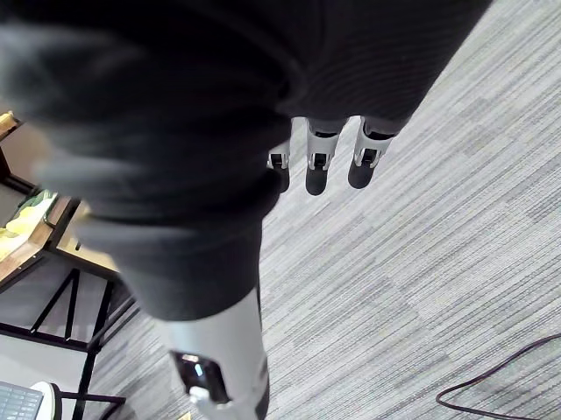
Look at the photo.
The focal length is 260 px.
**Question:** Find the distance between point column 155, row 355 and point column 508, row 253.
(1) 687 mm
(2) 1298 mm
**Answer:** 2

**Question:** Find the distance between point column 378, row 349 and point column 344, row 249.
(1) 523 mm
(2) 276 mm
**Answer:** 2

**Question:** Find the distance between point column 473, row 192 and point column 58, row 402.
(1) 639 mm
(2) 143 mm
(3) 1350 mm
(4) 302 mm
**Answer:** 3

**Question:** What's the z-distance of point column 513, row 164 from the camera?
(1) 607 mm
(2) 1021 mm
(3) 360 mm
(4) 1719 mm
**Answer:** 1

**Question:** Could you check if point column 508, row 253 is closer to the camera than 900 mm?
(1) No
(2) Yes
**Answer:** 2

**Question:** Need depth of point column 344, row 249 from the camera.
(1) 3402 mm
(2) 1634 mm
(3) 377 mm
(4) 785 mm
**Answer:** 4

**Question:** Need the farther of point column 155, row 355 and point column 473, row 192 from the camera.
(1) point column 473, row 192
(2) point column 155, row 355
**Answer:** 2

